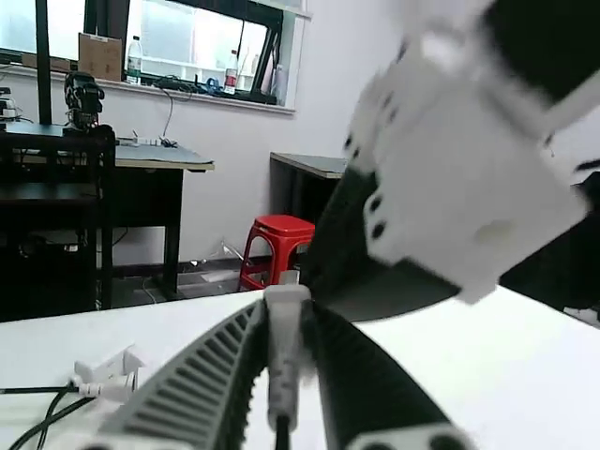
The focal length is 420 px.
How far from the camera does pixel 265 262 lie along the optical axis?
2345mm

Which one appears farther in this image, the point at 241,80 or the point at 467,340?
the point at 241,80

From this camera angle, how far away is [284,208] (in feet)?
8.525

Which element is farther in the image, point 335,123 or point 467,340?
point 335,123

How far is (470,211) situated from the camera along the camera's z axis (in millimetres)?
104

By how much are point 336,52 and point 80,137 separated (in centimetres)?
179.8

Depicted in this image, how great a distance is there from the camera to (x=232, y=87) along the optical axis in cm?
237.3

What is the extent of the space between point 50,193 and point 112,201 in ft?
0.507

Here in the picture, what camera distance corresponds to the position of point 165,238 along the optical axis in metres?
2.019

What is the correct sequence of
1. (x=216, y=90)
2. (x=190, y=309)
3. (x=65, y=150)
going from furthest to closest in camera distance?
(x=216, y=90) > (x=65, y=150) > (x=190, y=309)

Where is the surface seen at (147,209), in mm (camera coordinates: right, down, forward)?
(-662, -70, 1830)

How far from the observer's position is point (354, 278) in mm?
134

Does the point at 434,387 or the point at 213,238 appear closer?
the point at 434,387

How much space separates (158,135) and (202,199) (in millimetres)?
399

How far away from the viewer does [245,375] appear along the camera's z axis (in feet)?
0.316

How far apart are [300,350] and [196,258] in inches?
92.01

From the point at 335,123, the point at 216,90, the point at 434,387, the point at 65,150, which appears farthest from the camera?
the point at 335,123

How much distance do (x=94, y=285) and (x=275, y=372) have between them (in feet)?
4.956

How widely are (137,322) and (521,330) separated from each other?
0.447 metres

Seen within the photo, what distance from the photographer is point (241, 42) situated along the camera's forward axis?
234.0 centimetres

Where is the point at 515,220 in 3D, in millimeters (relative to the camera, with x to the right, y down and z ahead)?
(52, -1, 103)

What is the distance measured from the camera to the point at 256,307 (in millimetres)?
119

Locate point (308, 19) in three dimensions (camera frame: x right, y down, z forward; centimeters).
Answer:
(4.4, -114.3, 234.9)
